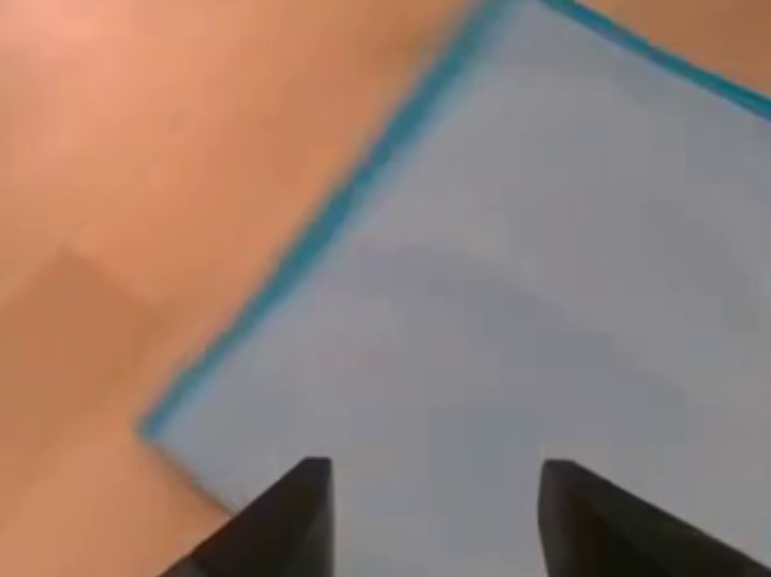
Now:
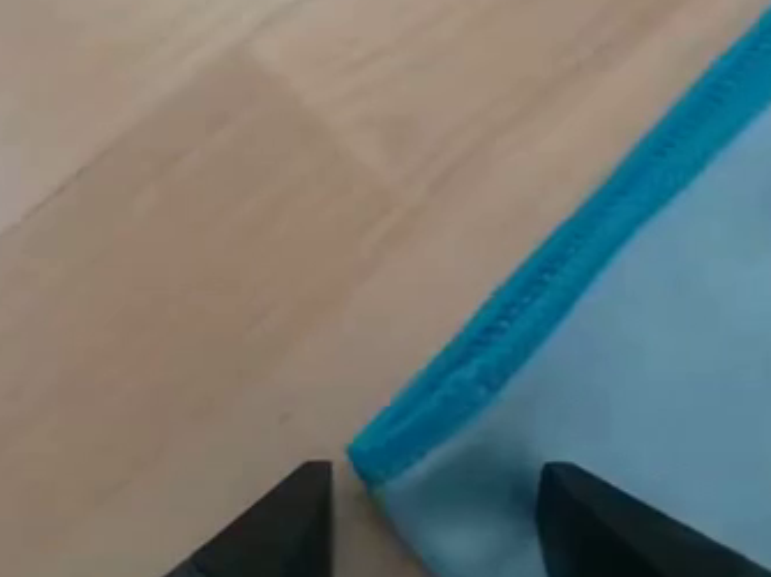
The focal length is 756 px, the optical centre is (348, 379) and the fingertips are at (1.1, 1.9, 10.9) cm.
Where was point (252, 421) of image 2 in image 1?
[75, 443]
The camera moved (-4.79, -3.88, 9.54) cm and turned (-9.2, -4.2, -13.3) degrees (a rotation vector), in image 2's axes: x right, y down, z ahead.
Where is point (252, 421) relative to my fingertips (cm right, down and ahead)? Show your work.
In image 1: (75, 443)
Lens distortion: small
With the camera's turn undone = (75, 443) rotated by (9.2, 4.2, 13.3) degrees = (141, 265)
Parallax in y = 265 - 421 = -156 px
Pixels from centre = 265 - 379 = -114 px
Depth = (focal length × move down - pixels from centre × move ahead) / parallax = (756 × (-3.88) - (-114) × 9.54) / (-156) = (-2933.28 - (-1087.56)) / (-156) = -1845.72 / (-156) = 11.8 cm
Right of the camera = (x - centre x) × depth / focal length = (252 - 348) × 11.8 / 756 = -1.5 cm
Down from the camera = (y - centre y) × depth / focal length = (421 - 379) × 11.8 / 756 = 0.7 cm
From the fingertips = (right, down, depth) - fingertips = (-1.5, 0.7, 11.8) - (1.1, 1.9, 10.9) = (-2.6, -1.2, 0.9) cm
Would the fingertips close on that exact spot? maybe
